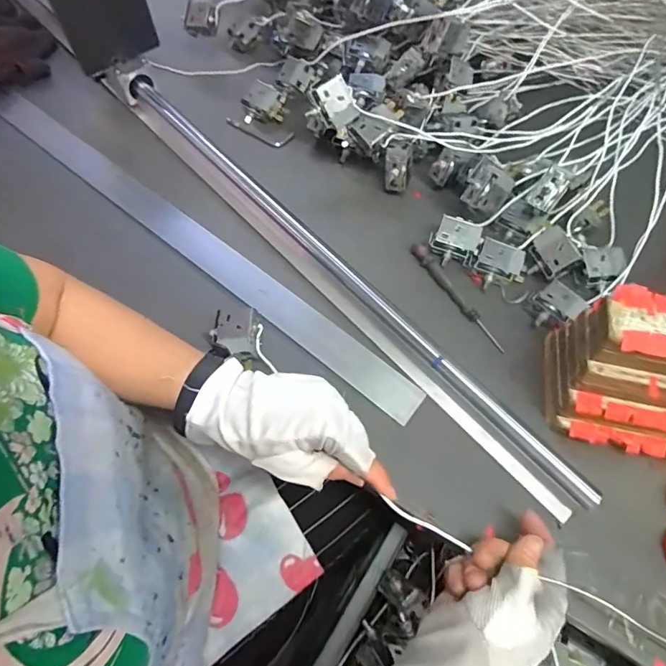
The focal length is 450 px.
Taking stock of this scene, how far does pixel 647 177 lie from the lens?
0.51 meters

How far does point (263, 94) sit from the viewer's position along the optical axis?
0.56 meters

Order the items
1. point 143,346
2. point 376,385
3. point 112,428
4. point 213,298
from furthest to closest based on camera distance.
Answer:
point 213,298 → point 376,385 → point 143,346 → point 112,428

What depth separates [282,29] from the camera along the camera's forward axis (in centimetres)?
55.1

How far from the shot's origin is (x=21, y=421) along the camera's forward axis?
226 millimetres

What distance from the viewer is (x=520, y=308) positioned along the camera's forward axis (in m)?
0.45

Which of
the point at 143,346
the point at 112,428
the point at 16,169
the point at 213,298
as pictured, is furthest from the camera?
the point at 16,169

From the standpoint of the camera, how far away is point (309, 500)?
1.547 feet

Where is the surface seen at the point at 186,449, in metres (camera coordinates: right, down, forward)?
(-0.153, 0.123, 0.481)

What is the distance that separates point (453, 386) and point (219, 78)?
527 millimetres

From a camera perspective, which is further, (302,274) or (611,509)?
(302,274)

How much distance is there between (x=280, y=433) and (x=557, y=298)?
0.983ft

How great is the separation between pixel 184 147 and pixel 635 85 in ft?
1.75

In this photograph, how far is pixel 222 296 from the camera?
1.473 ft

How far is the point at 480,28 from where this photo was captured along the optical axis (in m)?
0.56

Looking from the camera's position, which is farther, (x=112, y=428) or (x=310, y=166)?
(x=310, y=166)

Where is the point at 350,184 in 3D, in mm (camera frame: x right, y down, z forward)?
(22, -182, 543)

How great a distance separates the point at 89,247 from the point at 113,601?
377 millimetres

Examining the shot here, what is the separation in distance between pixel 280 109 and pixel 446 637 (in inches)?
22.47

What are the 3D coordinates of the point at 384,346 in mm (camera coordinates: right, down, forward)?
(49, 13, 427)

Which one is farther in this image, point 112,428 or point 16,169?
point 16,169

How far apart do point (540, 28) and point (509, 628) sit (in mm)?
641

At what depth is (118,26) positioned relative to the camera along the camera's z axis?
1.679 ft
